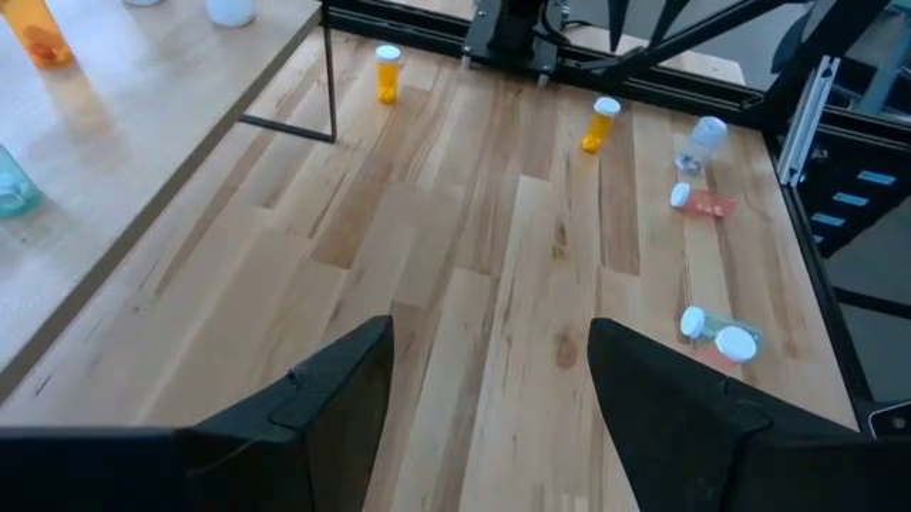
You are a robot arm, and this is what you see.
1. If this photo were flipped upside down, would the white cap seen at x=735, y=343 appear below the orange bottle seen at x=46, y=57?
No.
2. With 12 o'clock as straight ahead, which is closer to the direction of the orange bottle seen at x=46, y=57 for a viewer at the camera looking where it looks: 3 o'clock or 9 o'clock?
9 o'clock.
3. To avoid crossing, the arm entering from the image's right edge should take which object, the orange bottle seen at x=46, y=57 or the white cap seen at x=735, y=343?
The white cap.
